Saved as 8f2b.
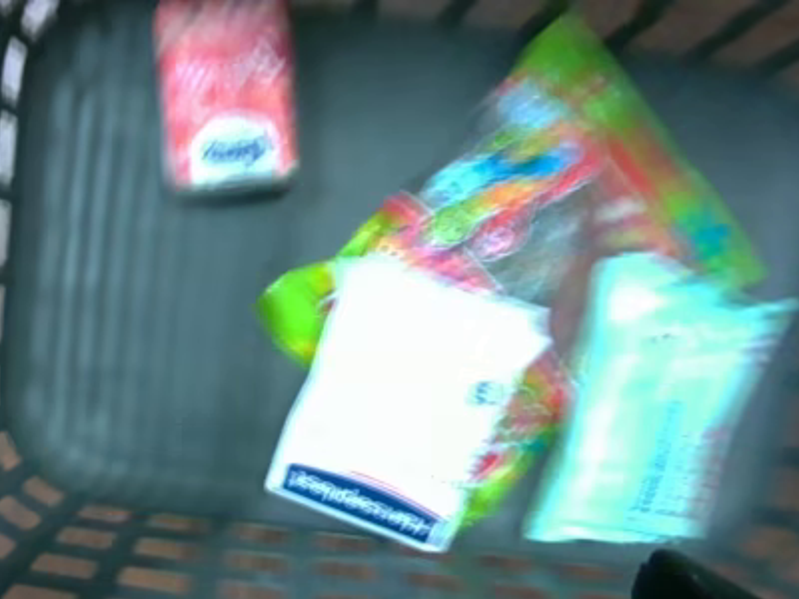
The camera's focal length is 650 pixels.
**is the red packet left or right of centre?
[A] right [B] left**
B

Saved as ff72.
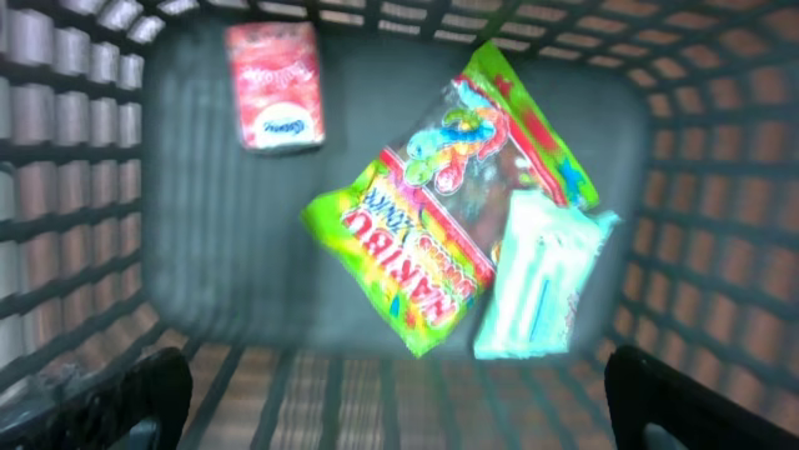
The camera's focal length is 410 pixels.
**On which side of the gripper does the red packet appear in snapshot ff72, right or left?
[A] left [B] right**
A

